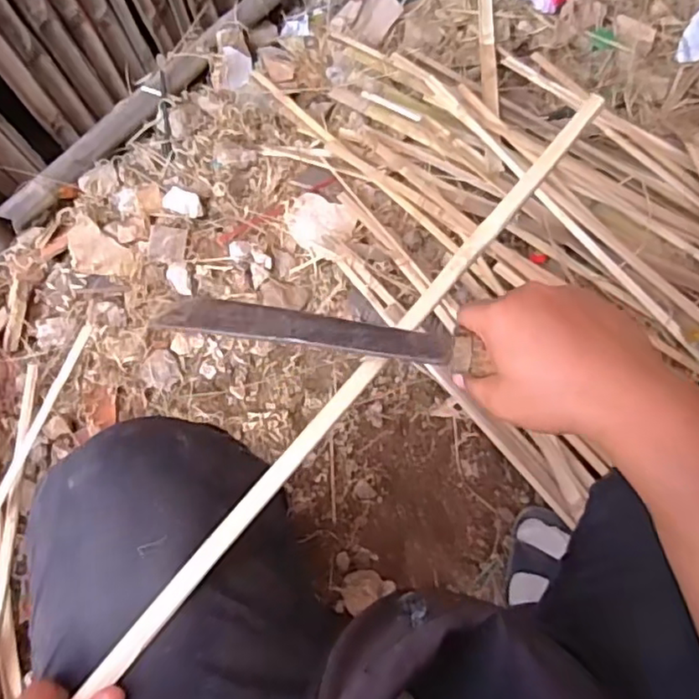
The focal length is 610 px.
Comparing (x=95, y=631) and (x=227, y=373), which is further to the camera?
(x=227, y=373)

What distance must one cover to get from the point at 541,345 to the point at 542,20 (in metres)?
0.884

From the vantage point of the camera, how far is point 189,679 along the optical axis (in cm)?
38.2

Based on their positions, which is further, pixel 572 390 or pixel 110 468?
pixel 110 468

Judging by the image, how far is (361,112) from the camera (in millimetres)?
964

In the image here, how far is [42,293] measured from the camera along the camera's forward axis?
0.865 meters

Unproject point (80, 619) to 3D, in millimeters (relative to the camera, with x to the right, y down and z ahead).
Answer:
(-163, 162, 385)

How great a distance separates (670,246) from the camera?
838mm

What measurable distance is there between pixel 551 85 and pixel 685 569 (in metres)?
0.834

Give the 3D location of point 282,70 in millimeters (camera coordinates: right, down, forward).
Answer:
(-116, -481, 1014)

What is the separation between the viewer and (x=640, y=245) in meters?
0.847

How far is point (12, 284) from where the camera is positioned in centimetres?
85.8

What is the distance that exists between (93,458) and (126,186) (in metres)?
0.629

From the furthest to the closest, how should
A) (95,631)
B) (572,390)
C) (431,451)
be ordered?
1. (431,451)
2. (95,631)
3. (572,390)

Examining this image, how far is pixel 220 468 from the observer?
1.443 feet

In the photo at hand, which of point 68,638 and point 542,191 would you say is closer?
point 68,638

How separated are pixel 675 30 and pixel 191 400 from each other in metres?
1.000

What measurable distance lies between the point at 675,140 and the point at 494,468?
0.547 m

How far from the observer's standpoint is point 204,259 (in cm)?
90.5

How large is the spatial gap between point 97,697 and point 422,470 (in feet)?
1.714

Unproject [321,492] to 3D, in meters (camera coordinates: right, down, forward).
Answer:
(-0.037, 0.185, 0.824)

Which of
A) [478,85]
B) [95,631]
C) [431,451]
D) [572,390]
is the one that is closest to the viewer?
[572,390]

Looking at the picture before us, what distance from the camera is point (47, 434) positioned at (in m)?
0.813
